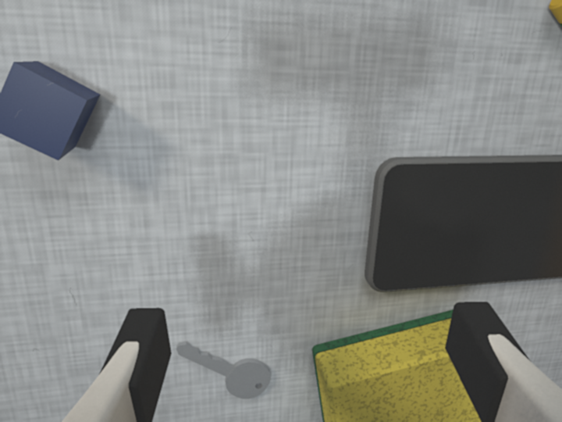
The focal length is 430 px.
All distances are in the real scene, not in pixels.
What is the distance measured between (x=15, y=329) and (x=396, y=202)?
0.626 feet

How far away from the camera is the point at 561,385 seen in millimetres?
289

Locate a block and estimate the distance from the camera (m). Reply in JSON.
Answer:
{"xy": [44, 109], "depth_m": 0.149}

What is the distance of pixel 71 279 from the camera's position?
198mm

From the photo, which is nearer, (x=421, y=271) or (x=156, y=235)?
(x=156, y=235)

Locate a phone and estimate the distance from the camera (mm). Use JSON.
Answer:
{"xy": [464, 221], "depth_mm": 219}

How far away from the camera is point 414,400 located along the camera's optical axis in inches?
8.74

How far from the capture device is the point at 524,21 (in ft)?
0.650

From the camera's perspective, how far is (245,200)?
0.660ft

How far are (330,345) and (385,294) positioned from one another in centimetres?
4.1

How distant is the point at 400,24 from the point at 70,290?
0.192 metres

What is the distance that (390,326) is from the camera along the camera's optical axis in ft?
0.791

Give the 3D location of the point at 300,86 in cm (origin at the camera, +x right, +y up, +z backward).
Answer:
(0.9, 5.5, -18.8)

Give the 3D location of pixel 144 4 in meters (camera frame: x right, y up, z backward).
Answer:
(-0.053, 0.080, -0.166)

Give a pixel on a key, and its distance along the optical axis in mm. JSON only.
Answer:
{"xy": [234, 373], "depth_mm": 229}

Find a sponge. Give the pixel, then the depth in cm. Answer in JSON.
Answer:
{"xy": [392, 375], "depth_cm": 21.3}

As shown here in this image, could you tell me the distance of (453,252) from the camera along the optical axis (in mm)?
224

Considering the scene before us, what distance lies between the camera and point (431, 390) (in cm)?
22.2

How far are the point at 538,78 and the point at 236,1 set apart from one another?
15.0 cm

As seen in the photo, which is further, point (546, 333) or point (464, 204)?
point (546, 333)

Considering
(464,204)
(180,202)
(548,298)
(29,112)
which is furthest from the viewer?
(548,298)
